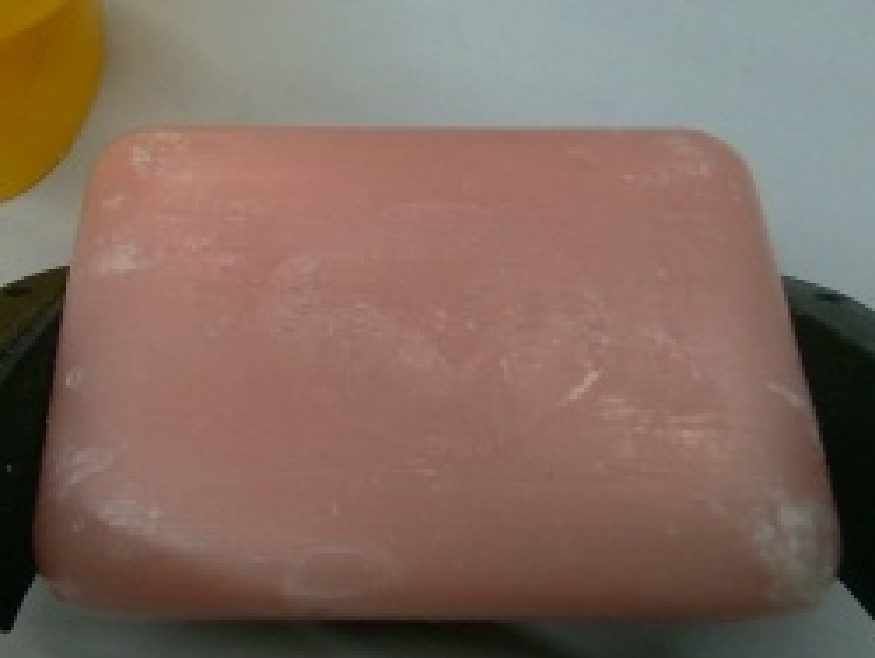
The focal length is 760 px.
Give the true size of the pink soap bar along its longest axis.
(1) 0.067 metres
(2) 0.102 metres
(1)
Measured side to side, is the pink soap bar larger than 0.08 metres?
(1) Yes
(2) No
(2)
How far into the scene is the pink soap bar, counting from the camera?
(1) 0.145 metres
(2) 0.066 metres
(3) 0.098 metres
(2)
